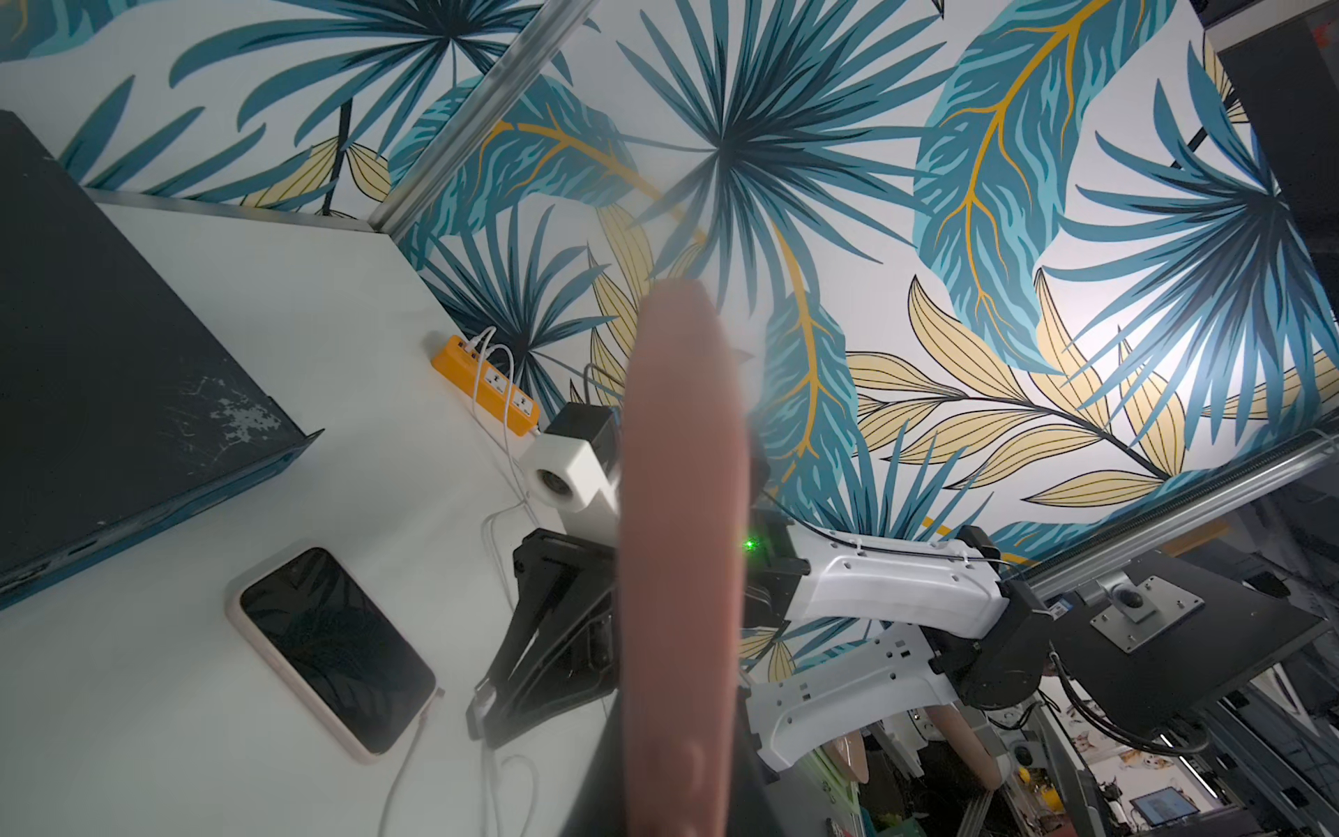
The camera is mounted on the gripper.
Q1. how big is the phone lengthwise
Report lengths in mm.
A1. 148 millimeters

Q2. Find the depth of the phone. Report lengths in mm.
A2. 342 millimeters

